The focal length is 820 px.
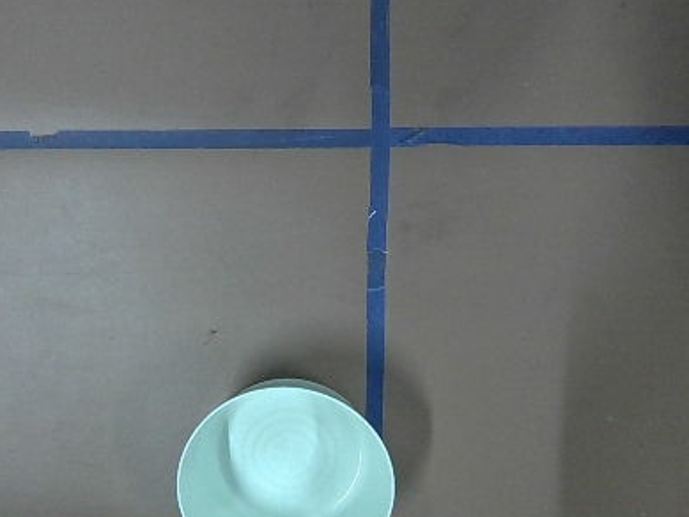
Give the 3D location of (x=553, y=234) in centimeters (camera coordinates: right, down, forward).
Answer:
(11.4, -1.3, 45.8)

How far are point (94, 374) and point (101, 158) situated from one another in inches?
4.94

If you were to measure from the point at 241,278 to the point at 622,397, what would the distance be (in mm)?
229

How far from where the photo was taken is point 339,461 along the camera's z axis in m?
0.482

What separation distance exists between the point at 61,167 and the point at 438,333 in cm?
22.8

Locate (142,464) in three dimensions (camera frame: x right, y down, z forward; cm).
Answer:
(-12.1, 12.4, 48.5)

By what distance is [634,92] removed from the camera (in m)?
0.442

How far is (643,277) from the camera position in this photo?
463mm

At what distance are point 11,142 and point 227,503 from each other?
0.781 feet

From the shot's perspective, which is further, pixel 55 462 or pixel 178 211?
pixel 55 462

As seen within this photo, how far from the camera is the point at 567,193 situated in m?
0.453

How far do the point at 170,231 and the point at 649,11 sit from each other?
275mm

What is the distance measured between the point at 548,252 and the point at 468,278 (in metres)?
0.046

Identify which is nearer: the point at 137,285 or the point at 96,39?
the point at 96,39

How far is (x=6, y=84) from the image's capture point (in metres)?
0.437

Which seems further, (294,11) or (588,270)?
(588,270)

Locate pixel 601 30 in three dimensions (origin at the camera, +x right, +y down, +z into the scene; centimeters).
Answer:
(13.1, -11.6, 43.5)

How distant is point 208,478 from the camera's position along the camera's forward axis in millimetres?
467

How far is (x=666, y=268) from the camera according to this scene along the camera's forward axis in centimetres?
46.2

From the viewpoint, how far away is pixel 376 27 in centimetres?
43.4

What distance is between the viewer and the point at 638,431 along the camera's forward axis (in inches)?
19.00
